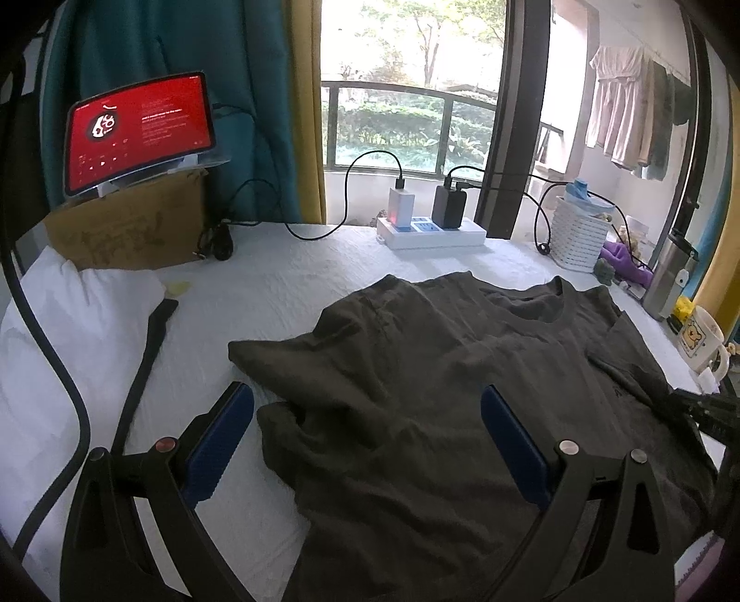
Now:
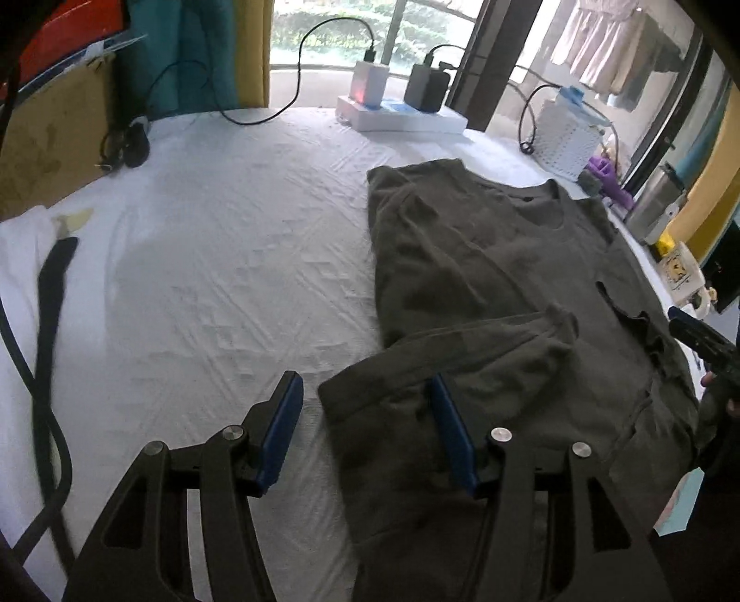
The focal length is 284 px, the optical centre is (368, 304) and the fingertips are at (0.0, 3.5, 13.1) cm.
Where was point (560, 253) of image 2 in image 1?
[549, 341]
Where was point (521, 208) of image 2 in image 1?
[518, 307]
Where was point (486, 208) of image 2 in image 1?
[483, 310]
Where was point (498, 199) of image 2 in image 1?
[496, 302]
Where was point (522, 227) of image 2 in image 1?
[514, 323]
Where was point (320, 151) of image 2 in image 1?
[357, 268]
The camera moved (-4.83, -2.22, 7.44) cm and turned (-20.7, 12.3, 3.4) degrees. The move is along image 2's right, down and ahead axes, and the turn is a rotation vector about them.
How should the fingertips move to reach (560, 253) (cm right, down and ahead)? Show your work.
Match in image 1: (549, 341)
Lens distortion: too large to triangulate
Depth ≈ 23.1 cm
Right of the camera ≈ 19.0 cm
Down from the camera ≈ -5.1 cm
From the fingertips = (right, down, depth) - fingertips = (19.0, -5.1, 23.1) - (0.0, 3.5, 13.1) = (19.0, -8.6, 10.0) cm
Would the fingertips close on that exact spot? no
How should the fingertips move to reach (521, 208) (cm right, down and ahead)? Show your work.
Match in image 1: (518, 307)
Lens distortion: too large to triangulate
Depth ≈ 24.8 cm
Right of the camera ≈ 15.6 cm
Down from the camera ≈ -9.9 cm
From the fingertips = (right, down, depth) - fingertips = (15.6, -9.9, 24.8) - (0.0, 3.5, 13.1) = (15.6, -13.4, 11.7) cm
Would the fingertips close on that exact spot? no
